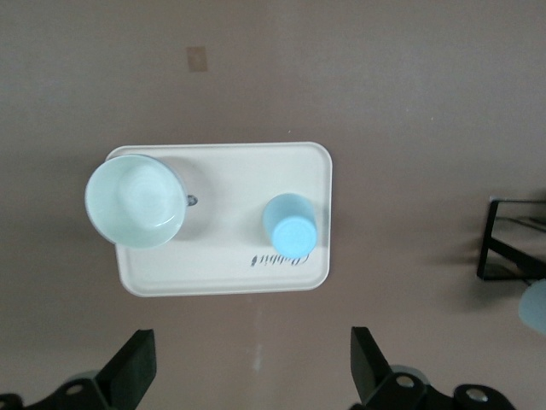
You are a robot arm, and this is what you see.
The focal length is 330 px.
> Compared to the white bowl near 135,196, does the blue cup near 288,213 lie to the left or the right in this wrist-camera image?
right
> If the gripper has to get away from the white bowl near 135,196, which way should it move vertically in the image, down or up?
down
> Does a forward translation of 66 cm leave the gripper's fingertips short of the point level with the white bowl near 135,196?
No.
> which way vertically in the image should the gripper go to back away from the blue cup, down or up?
down
